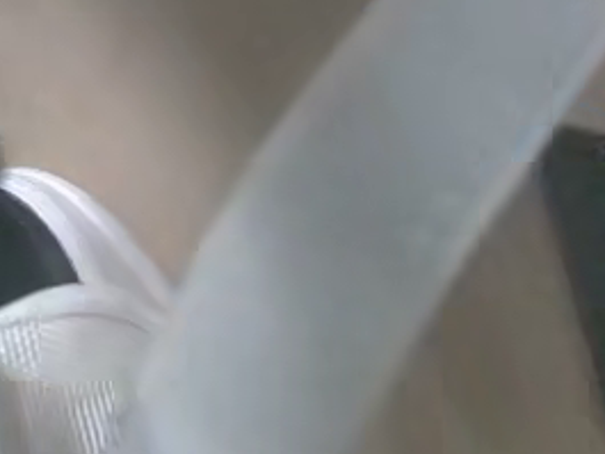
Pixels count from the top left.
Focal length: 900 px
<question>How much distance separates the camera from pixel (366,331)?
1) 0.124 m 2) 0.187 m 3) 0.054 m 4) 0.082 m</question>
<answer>4</answer>
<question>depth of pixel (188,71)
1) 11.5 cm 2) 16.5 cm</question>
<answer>2</answer>
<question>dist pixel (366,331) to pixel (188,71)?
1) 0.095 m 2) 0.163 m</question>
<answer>1</answer>
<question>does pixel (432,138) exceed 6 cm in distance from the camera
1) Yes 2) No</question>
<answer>1</answer>
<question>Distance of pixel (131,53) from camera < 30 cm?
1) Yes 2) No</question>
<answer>1</answer>
